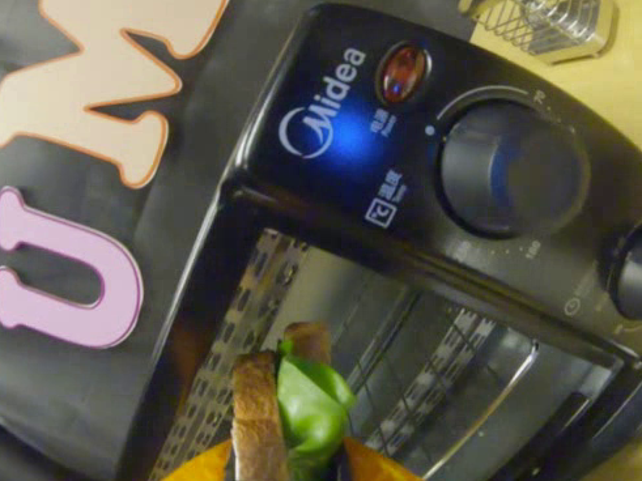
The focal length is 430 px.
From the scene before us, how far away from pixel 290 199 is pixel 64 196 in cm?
60.0

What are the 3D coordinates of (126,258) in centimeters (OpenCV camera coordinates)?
(-29.5, 2.7, 60.4)

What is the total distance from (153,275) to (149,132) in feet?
0.807

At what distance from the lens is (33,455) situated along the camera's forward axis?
678 millimetres

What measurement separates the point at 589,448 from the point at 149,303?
631 millimetres

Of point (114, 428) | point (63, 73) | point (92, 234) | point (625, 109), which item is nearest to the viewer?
point (625, 109)

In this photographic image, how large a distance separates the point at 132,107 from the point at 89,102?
69 millimetres

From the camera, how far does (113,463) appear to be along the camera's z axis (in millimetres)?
733

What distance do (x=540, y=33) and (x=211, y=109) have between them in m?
0.421

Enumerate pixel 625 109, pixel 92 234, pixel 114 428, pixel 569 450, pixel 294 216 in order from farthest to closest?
1. pixel 114 428
2. pixel 92 234
3. pixel 625 109
4. pixel 569 450
5. pixel 294 216

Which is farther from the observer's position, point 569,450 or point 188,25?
point 188,25

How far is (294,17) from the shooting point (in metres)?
0.510

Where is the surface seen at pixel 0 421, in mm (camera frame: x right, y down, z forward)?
(-728, 460, 686)

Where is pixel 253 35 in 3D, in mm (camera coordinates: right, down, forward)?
(-85, -320, 512)

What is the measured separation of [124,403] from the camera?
0.692 m

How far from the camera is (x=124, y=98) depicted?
521 millimetres

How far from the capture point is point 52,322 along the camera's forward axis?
2.080 ft

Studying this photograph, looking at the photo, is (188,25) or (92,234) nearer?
(188,25)

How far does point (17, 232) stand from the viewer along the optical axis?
57.3cm

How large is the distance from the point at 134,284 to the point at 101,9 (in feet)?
1.610

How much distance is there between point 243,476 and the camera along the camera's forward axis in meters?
0.096

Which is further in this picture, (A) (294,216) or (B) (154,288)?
(B) (154,288)

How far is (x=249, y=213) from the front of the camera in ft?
0.331
